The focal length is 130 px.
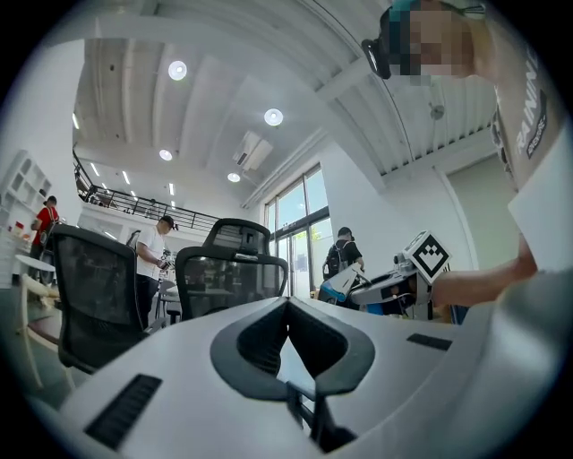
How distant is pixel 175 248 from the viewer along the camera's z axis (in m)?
4.59

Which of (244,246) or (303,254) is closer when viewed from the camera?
(244,246)

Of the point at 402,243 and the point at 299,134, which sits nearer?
the point at 402,243

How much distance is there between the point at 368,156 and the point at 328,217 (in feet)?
6.64

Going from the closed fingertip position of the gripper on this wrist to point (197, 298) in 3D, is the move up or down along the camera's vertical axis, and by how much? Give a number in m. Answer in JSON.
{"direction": "down", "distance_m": 0.213}

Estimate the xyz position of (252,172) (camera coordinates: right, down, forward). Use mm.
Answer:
(-1360, -2505, 5489)

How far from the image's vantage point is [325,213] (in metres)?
3.52

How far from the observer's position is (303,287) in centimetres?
372.2

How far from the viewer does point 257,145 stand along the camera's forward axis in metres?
4.16

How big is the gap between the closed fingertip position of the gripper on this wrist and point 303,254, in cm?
395.7

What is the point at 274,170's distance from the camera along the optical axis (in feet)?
15.82

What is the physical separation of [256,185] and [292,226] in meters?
2.79

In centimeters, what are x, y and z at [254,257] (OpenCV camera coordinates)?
(-12.2, 11.2, 54.3)

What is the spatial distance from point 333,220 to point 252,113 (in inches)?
159.40

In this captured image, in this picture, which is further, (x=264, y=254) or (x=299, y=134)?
(x=299, y=134)

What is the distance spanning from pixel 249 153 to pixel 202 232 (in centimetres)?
365.9

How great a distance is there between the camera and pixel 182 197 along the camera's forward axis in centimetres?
486.3

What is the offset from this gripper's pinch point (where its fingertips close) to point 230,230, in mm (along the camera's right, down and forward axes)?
(-242, -52, 452)

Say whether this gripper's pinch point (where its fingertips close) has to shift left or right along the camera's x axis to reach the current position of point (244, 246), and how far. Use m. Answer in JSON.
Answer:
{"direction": "left", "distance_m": 0.165}

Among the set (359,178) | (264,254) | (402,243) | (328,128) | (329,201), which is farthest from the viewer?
(329,201)

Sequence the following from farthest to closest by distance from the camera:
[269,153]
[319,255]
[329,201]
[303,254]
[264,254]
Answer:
1. [269,153]
2. [303,254]
3. [319,255]
4. [329,201]
5. [264,254]

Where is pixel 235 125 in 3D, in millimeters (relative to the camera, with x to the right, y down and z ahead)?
(-1646, -3555, 3771)

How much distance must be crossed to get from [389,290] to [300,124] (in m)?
4.92

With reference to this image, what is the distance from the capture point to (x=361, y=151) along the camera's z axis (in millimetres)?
1505

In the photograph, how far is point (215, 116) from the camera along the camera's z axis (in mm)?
3454

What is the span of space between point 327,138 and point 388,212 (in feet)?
9.84

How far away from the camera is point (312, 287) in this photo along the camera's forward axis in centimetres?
344.7
